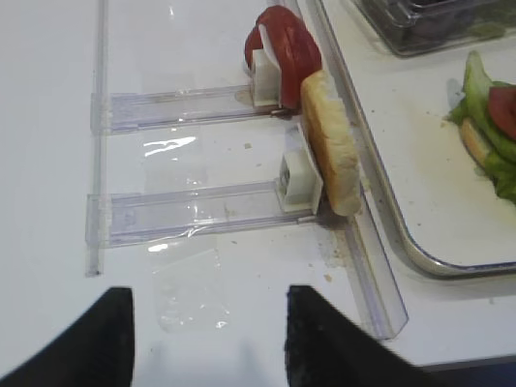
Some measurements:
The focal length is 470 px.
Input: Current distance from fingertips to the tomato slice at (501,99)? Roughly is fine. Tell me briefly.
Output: roughly 301 mm
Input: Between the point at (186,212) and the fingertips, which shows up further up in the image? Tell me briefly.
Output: The point at (186,212) is further up in the image.
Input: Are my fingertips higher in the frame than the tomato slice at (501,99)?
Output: no
